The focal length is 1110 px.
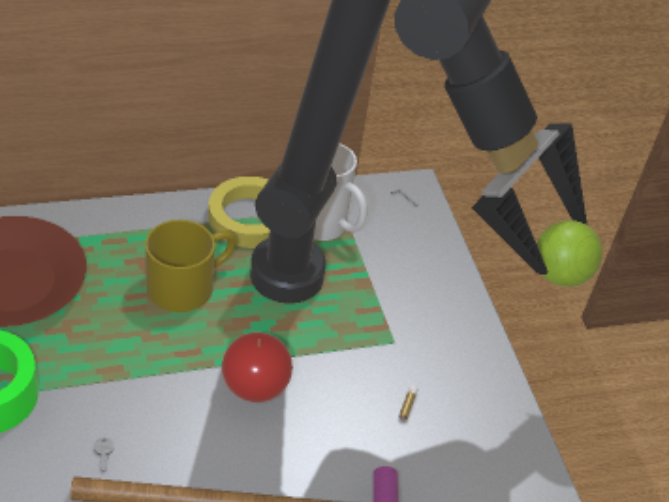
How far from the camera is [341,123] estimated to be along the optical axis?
1178mm

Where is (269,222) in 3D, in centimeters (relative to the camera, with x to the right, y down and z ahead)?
(-7.5, -3.2, 127.6)

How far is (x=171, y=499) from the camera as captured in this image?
1.114 meters

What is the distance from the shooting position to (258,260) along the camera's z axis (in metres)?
1.351

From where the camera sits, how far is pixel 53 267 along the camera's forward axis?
1346 millimetres

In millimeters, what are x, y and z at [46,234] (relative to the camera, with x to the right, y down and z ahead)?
(-362, -22, 1370)

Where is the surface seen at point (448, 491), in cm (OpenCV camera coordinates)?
(12.1, 25.8, 118.8)

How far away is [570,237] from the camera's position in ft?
3.783

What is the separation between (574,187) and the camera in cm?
118.3

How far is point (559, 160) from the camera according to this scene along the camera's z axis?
114.8cm

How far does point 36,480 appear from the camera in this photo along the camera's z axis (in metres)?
1.137

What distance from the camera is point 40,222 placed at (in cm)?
137.5
